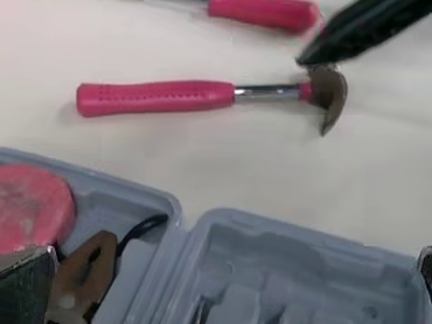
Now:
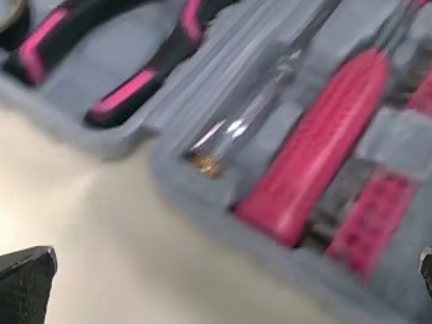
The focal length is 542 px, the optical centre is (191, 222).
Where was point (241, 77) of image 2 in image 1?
out of view
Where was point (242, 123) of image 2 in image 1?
out of view
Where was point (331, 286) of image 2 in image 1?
out of view
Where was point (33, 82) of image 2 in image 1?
out of view
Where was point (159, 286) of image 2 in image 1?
out of view
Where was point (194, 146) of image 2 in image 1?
out of view
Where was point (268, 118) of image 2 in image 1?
out of view
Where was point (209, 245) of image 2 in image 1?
out of view
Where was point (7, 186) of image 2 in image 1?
out of view
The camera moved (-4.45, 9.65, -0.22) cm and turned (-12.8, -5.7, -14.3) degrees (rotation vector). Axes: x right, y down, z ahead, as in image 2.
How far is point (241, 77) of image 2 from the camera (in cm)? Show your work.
Same point in image 1: out of view, so can't triangulate
Estimated depth ≈ 21.1 cm
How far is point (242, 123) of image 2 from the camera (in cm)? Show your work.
Same point in image 1: out of view, so can't triangulate
Estimated depth ≈ 20.7 cm
